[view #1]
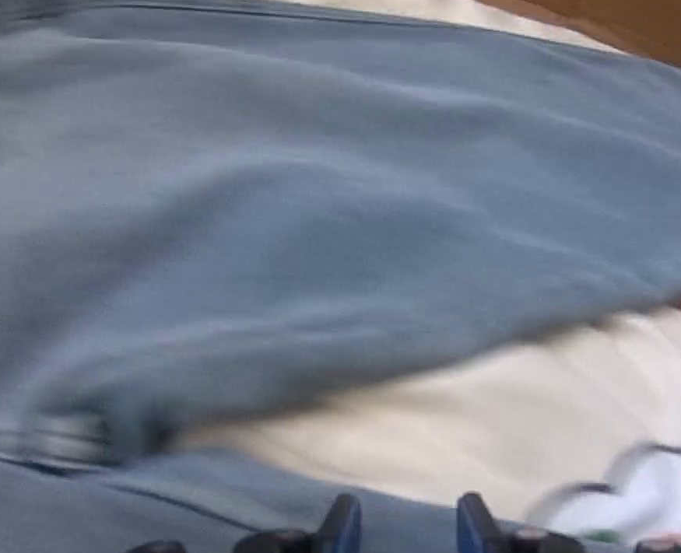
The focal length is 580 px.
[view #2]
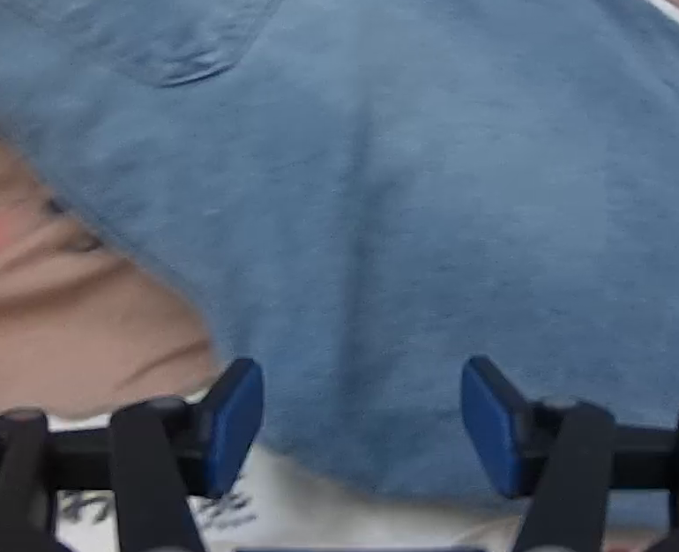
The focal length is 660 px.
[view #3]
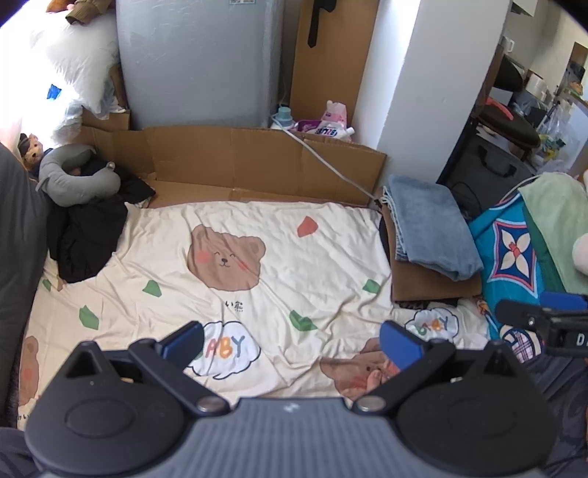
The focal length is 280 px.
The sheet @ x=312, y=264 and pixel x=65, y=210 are 77 cm apart.
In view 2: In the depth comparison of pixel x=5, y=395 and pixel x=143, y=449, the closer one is pixel x=143, y=449.
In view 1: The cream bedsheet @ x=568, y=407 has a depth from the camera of 22 cm.
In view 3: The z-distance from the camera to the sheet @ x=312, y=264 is 72 cm.
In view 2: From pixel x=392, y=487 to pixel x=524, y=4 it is 24 cm.
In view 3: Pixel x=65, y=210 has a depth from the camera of 62 cm.
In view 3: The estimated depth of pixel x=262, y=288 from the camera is 66 cm.
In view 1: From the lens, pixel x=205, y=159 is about 26 cm away.
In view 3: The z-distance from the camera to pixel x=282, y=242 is 76 cm.
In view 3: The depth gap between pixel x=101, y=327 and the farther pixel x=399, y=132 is 17 cm.
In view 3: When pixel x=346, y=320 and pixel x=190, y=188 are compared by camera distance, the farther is pixel x=190, y=188.
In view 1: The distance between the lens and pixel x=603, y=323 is 25 cm.
